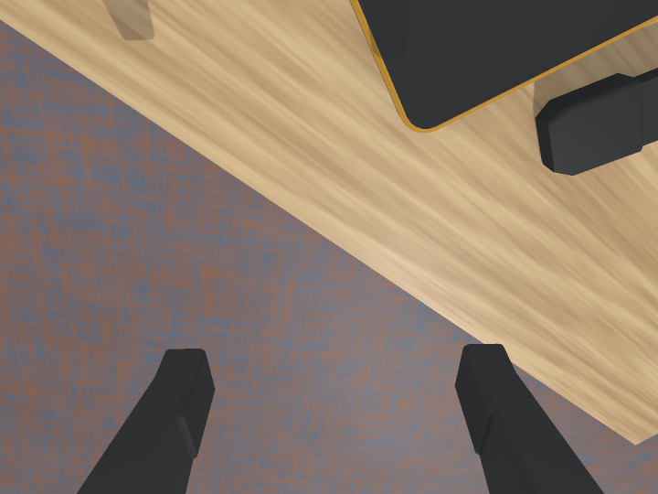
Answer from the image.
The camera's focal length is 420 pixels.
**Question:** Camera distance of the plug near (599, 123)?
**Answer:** Approx. 144 mm.

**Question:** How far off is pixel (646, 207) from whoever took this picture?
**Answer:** Approx. 178 mm.

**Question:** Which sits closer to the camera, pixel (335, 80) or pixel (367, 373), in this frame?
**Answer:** Pixel (335, 80).

